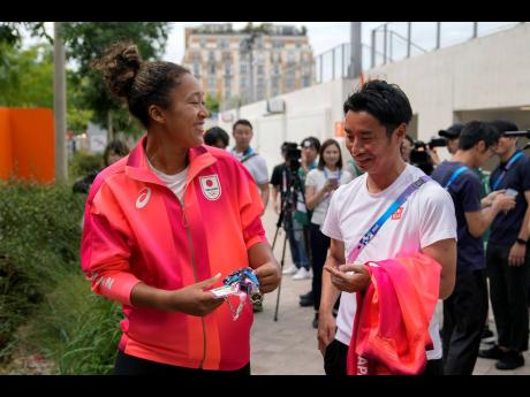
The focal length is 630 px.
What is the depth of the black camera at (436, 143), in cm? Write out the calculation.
Endpoints: (427, 144), (446, 141)
Real span ≈ 19.0 cm
Apparent span = √((446 - 427)² + (144 - 141)²) = 19 px
Distance = focal length · real span / apparent span = 630 · 19.0 / 19 = 630.0 cm
